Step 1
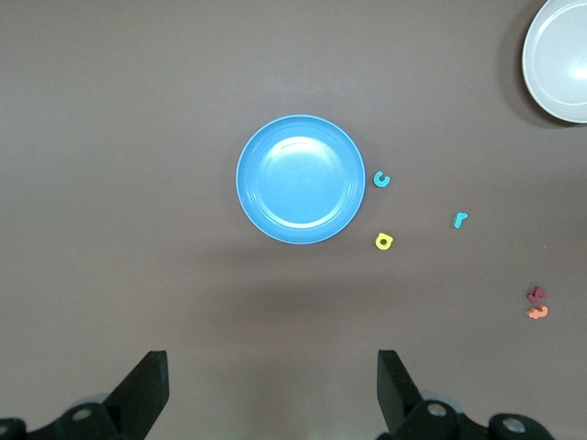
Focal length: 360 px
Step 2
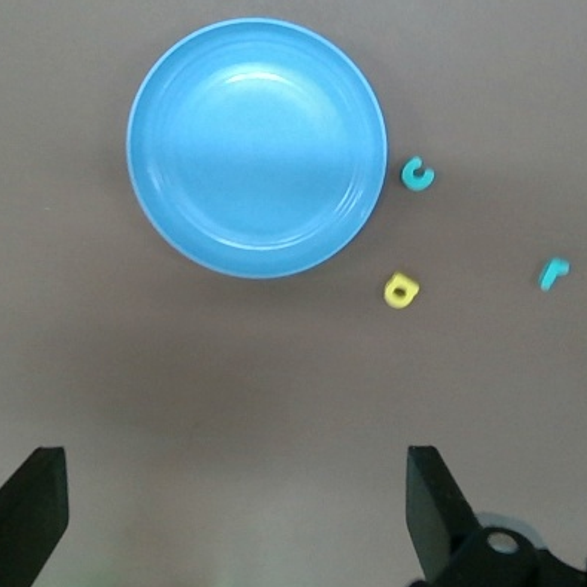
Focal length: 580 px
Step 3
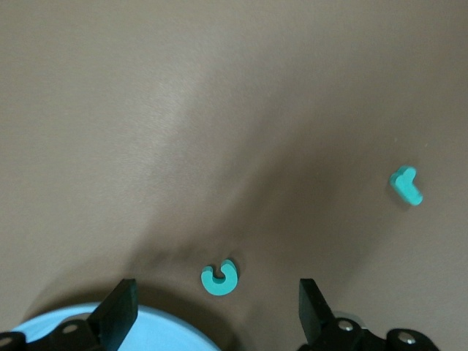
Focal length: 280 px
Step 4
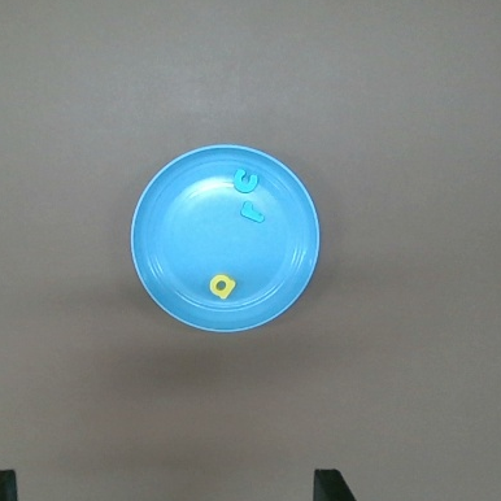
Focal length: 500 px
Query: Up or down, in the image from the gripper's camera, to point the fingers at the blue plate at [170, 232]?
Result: Up from the camera's view.
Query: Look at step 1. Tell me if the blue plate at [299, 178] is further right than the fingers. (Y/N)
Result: Y
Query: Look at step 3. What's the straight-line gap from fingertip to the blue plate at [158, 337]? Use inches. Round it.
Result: That's about 3 inches.
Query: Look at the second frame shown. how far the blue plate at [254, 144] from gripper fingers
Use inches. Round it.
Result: Roughly 13 inches.
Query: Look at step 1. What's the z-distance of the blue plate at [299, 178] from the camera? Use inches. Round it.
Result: About 22 inches.
